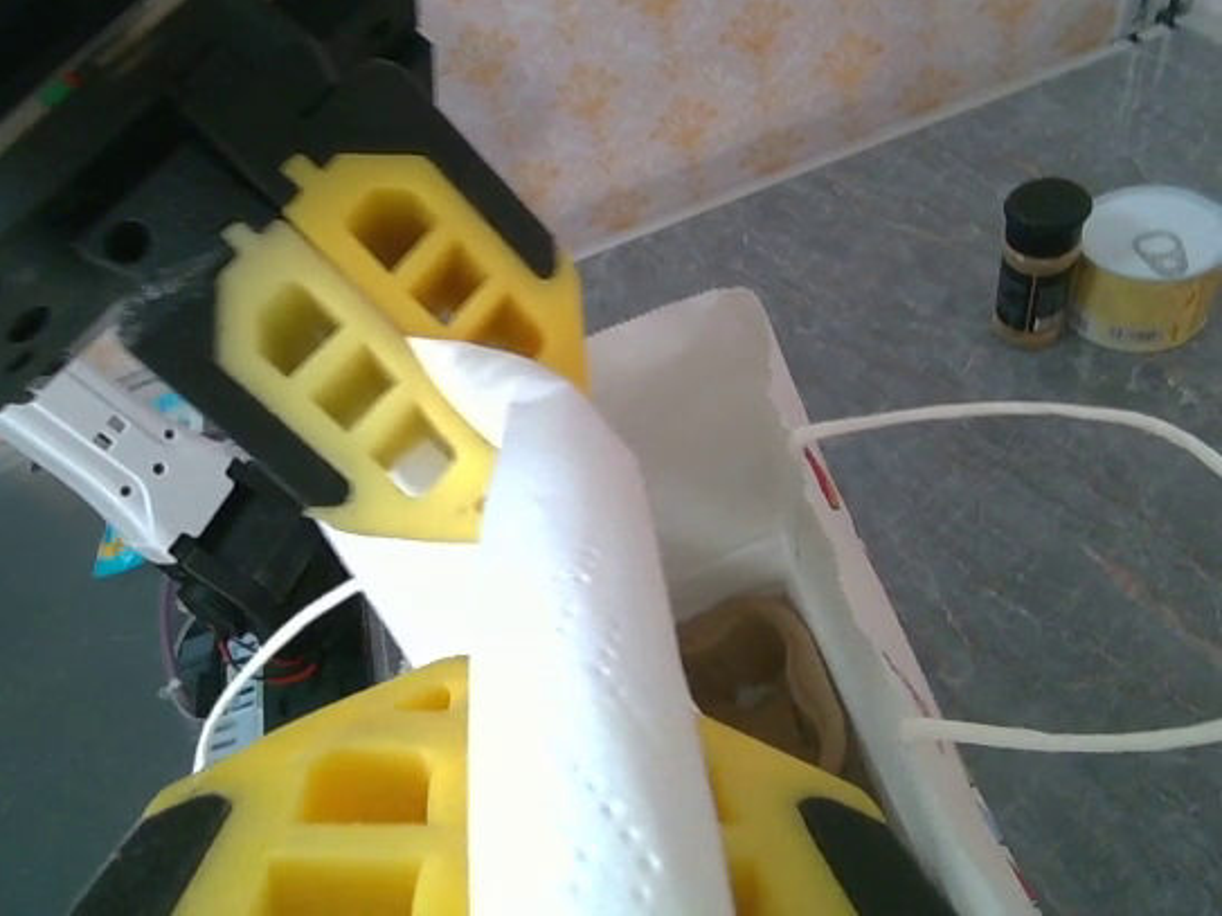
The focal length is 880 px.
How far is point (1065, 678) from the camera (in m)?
0.416
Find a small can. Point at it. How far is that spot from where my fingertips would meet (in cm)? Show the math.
Where the fingertips would meet: pixel (514, 699), depth ≈ 9.3 cm
Small can: pixel (1148, 268), depth ≈ 47.6 cm
Ahead = object depth − fingertip depth = 47.6 − 9.3 = 38.3 cm
Right of the fingertips ≈ 34.8 cm
Down from the fingertips ≈ -9.0 cm
Total distance = √(ahead² + right² + down²) = √(38.3² + 34.8² + (-9.0)²) = 52.5 cm
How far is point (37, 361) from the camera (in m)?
0.138
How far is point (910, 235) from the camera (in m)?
0.625
